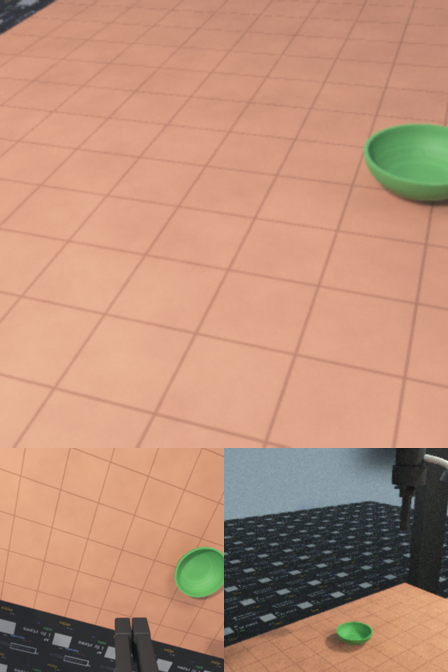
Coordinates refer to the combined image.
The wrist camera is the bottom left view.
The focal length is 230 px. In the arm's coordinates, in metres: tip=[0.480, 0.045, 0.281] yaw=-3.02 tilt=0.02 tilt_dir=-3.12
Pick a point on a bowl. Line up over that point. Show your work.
Bowl: pixel (201, 571)
Going straight down, the gripper lands at: (116, 536)
Error right in the picture ~ 0.148 m
Error up in the picture ~ -0.062 m
Picture right, in the arm's axes = (cos(yaw), sin(yaw)) = (cos(-3.02), sin(-3.02)) = (-0.993, -0.121)
Picture up, in the arm's axes = (-sin(yaw), cos(yaw)) = (0.121, -0.993)
Move = error right * picture right + error up * picture up = 0.148 * (-0.993, -0.121) + (-0.062) * (0.121, -0.993) = (-0.154, 0.044) m
Goal = tip + move = (0.480, 0.045) + (-0.154, 0.044) = (0.326, 0.089) m
Distance to move = sqrt((-0.154)**2 + 0.044**2) = 0.160 m
Lined up to begin with (within 0.02 m)? 0.160 >= 0.02, so no
